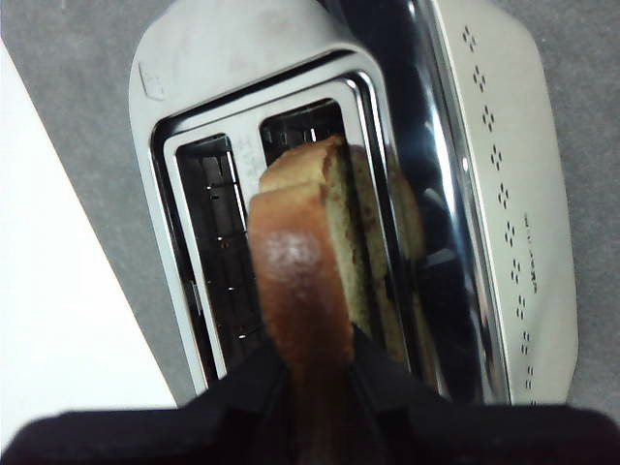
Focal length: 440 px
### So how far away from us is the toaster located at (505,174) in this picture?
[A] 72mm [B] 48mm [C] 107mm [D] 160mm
[D] 160mm

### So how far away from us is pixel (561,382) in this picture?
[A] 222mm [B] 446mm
[A] 222mm

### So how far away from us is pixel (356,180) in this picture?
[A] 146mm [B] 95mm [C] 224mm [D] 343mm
[A] 146mm

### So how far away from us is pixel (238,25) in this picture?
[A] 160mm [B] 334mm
[A] 160mm

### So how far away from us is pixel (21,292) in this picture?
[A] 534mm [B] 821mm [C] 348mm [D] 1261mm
[A] 534mm

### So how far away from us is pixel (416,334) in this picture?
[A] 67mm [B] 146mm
[B] 146mm

